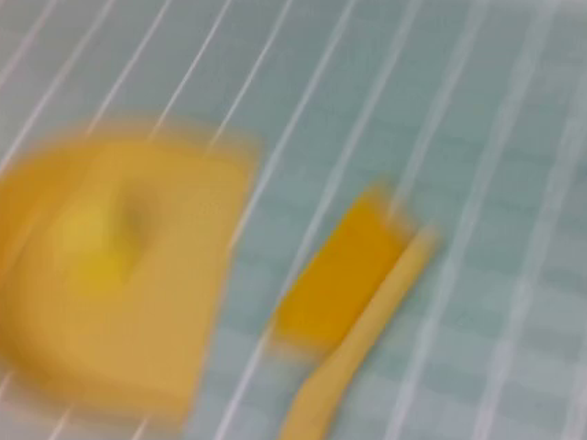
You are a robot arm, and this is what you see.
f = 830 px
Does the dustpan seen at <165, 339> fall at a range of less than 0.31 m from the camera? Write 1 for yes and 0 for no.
0
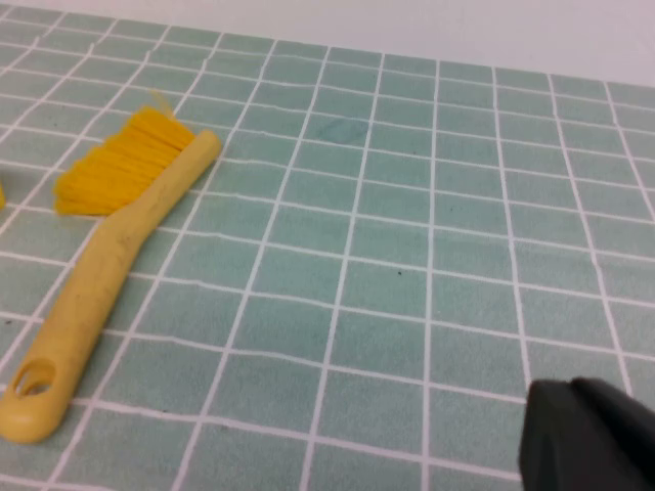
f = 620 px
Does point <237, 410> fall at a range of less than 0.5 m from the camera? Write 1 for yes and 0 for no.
1
